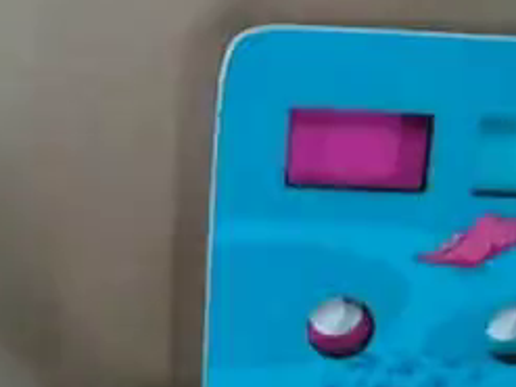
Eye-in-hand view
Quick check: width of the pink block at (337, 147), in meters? about 0.013 m
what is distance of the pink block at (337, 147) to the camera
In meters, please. about 0.136 m
